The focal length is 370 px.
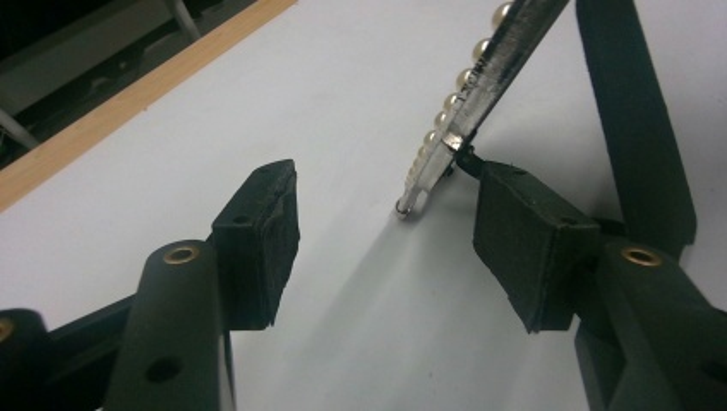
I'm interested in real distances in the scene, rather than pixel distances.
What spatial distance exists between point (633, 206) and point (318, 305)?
13.1 centimetres

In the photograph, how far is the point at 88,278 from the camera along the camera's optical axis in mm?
205

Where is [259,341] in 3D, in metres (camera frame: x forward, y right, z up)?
(0.166, -0.046, -0.061)

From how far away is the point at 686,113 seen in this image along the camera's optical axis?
21.2 centimetres

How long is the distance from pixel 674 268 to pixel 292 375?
13.6 cm

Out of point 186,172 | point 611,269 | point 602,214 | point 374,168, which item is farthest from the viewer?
point 186,172

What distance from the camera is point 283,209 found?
0.093 meters

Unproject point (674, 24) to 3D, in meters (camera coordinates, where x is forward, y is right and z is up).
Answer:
(0.270, 0.229, 0.132)

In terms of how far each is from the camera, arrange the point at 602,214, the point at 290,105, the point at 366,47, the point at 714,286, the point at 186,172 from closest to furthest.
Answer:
the point at 714,286 < the point at 602,214 < the point at 186,172 < the point at 290,105 < the point at 366,47

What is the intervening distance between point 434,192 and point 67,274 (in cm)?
21.2

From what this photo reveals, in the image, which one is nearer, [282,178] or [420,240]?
[282,178]

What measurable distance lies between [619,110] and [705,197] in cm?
10.4

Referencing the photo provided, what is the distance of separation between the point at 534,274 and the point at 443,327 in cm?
8.3

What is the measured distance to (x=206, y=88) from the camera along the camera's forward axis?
0.318m

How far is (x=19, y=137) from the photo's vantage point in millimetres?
1177

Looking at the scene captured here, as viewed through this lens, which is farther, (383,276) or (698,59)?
(698,59)

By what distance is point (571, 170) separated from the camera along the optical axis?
20.0 centimetres

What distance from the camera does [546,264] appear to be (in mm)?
79

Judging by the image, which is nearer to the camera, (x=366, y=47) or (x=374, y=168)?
(x=374, y=168)

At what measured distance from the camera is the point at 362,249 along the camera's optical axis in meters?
0.189

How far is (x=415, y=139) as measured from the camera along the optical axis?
234 millimetres

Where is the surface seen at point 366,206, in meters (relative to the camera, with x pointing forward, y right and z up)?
(0.206, 0.002, -0.001)

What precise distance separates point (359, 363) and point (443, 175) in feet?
0.361
